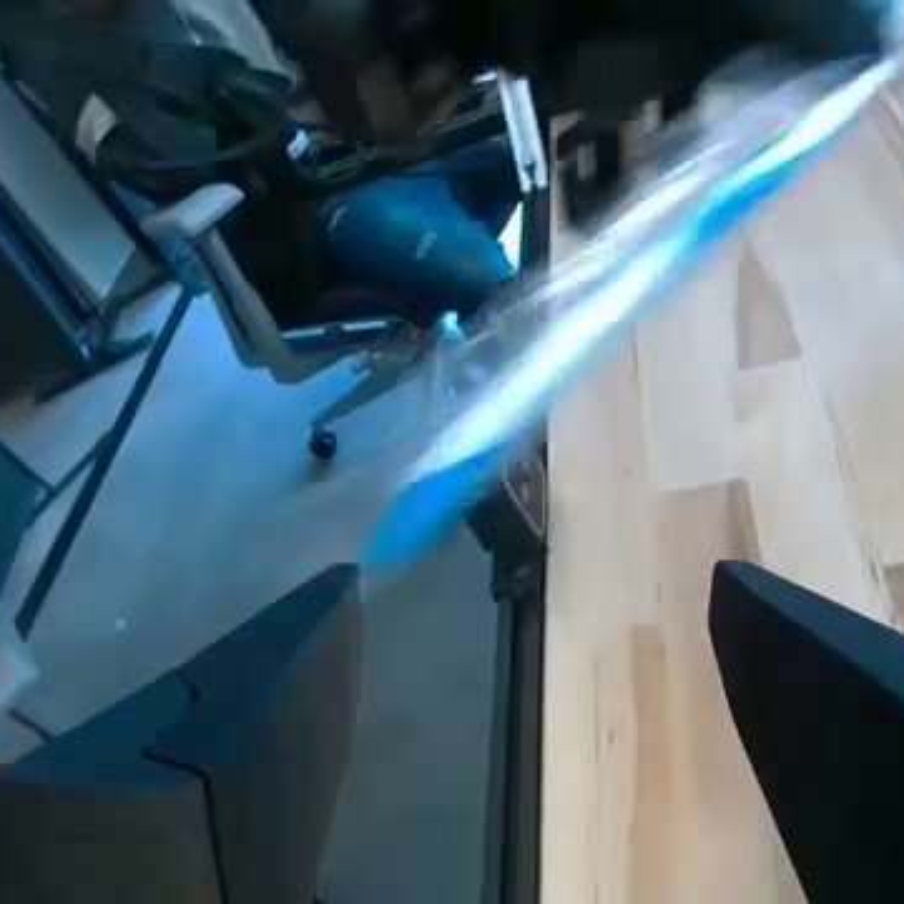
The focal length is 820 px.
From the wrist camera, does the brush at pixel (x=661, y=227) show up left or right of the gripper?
Right.
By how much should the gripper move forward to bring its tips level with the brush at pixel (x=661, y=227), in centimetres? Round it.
Approx. 6 cm.
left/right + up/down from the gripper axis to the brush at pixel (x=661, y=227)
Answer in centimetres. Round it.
Right: 2 cm, then up: 4 cm.
